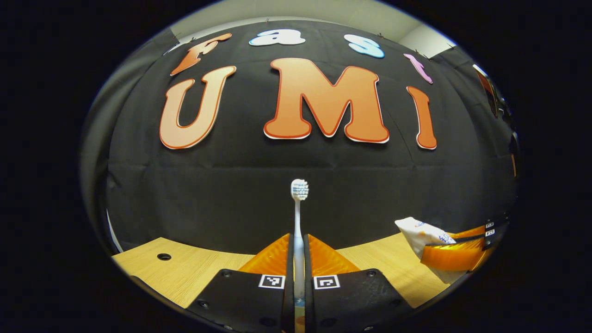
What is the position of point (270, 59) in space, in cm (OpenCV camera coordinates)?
(-3.4, -17.0, 14.9)

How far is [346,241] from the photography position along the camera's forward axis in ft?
0.523

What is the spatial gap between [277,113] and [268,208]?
0.115 meters

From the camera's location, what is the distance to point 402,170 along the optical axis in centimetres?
16.9

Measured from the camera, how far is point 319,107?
151mm

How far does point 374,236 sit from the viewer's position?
0.540 feet

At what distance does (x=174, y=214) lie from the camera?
136 mm

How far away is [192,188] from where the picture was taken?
13.9 centimetres

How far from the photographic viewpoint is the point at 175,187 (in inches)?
5.34

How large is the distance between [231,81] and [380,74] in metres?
0.235

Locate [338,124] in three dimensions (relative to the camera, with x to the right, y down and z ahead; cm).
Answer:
(4.8, -5.6, 15.4)

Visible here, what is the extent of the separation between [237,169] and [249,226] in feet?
0.237

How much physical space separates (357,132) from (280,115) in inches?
3.55

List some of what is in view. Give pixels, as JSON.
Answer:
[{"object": "toothbrush", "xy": [299, 217]}]

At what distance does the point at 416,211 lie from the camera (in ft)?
0.575
